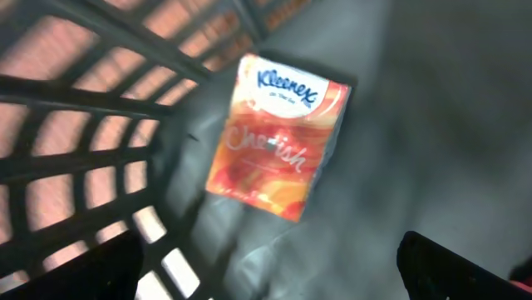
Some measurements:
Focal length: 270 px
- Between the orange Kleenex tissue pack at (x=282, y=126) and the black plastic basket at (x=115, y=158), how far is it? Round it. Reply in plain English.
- Looks like 8 cm.
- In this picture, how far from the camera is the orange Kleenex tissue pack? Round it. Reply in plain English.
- The orange Kleenex tissue pack sits about 13 cm away.
